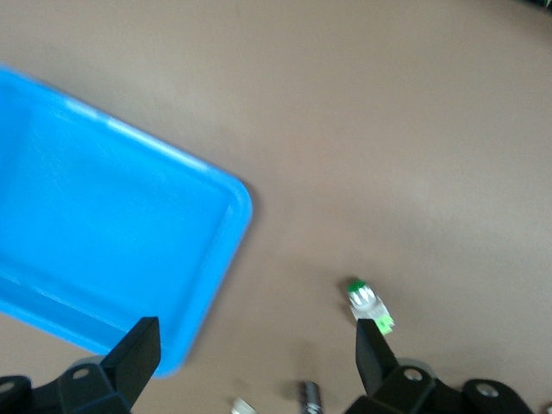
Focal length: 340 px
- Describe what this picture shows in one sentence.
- A blue tray and a few small objects lie on a beige surface, with two black gripper fingers at the bottom edge.
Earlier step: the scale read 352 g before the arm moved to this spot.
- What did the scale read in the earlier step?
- 352 g
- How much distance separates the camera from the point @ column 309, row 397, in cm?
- 40.0 cm
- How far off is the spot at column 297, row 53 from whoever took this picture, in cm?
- 37.0 cm
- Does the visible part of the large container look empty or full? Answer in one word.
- Empty
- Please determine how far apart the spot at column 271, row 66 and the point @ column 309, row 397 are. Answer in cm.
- 38.9 cm
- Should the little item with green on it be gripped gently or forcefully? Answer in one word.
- Gently
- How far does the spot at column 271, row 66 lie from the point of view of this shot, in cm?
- 37.3 cm
